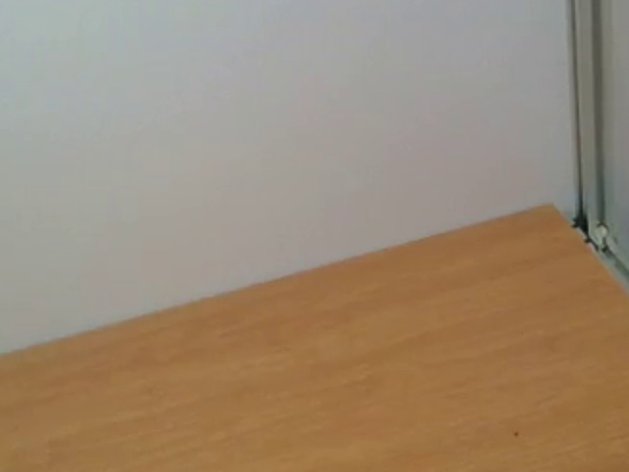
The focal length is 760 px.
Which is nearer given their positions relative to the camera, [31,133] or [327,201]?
[31,133]

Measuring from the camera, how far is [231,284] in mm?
752

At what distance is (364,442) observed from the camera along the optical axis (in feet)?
1.749

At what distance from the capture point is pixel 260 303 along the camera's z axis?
0.719 m

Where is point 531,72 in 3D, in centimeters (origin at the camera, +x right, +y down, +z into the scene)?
(19.5, -14.6, 67.9)

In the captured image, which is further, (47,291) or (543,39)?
(47,291)

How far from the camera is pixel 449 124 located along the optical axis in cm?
69.4

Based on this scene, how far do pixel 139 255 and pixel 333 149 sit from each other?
206mm

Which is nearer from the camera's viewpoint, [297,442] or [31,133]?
[297,442]

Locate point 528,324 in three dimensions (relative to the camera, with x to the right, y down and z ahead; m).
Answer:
(0.174, 0.072, 0.599)

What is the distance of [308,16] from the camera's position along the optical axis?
630 mm

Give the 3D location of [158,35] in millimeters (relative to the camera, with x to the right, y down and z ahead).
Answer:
(-121, -155, 623)

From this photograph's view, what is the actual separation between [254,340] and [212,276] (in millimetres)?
99

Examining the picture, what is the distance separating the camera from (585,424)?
1.628ft

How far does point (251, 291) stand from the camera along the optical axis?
2.427ft

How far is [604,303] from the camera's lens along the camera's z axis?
1.967ft

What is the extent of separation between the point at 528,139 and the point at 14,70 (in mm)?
445

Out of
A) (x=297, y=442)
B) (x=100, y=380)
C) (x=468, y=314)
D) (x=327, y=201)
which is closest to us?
(x=297, y=442)

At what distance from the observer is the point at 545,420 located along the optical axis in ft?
1.663

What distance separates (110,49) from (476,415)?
1.309ft

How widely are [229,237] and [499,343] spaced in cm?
27.6

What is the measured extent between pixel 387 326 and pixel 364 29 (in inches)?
9.74

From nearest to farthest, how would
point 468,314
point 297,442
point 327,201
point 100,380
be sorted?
1. point 297,442
2. point 468,314
3. point 100,380
4. point 327,201
